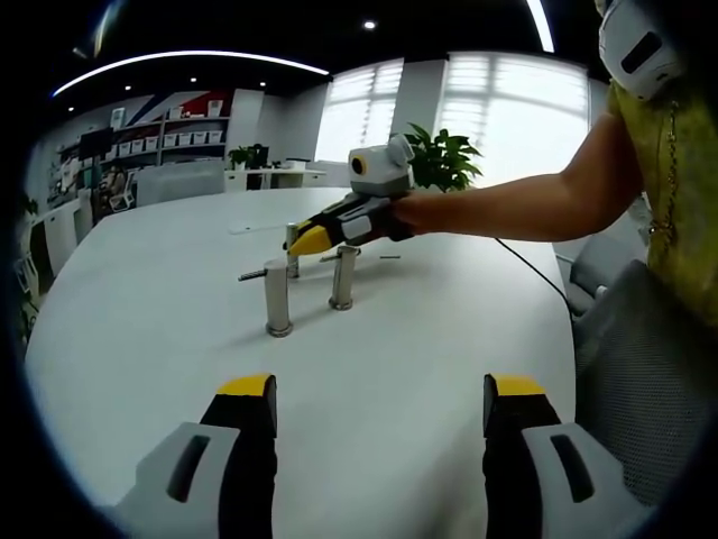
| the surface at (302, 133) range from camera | 4103 millimeters |
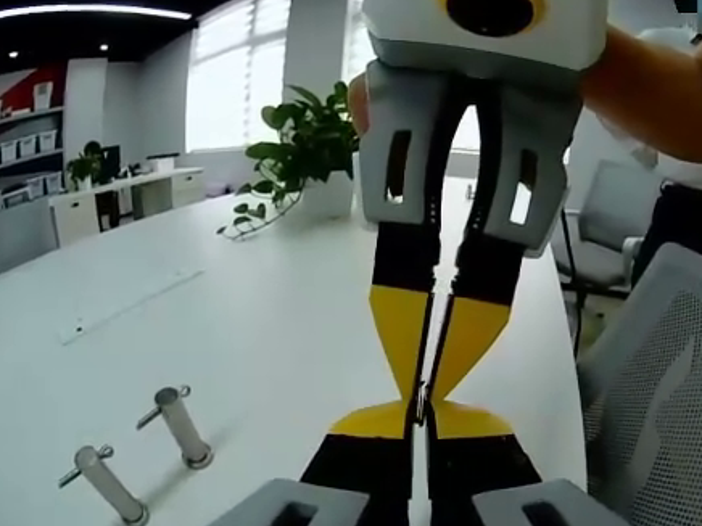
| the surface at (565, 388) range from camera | 255 millimeters |
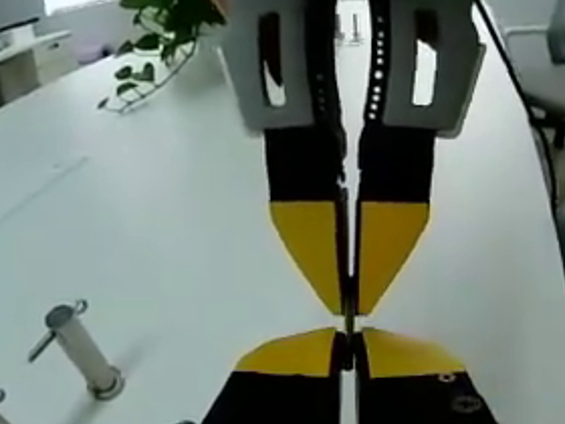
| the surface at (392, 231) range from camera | 126 millimeters |
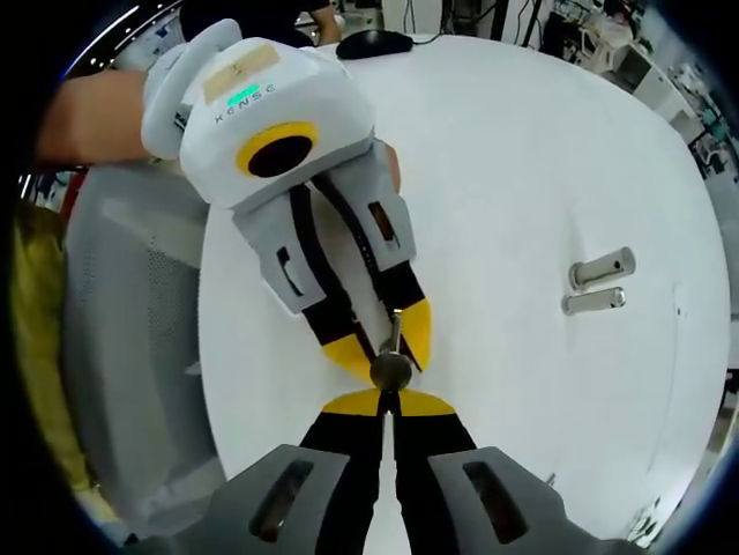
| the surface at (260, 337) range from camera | 181 millimeters |
